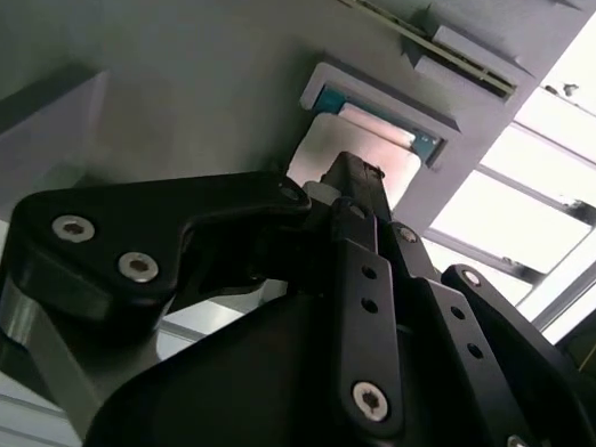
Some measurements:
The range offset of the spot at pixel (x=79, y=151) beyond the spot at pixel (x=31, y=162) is four centimetres.
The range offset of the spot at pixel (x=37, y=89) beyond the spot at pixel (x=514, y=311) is four centimetres.
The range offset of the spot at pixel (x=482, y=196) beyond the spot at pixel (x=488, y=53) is six centimetres.
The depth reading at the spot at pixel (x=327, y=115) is fifteen centimetres.
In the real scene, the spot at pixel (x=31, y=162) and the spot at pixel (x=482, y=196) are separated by seventeen centimetres, point to point.
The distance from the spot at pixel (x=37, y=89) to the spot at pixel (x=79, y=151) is five centimetres.
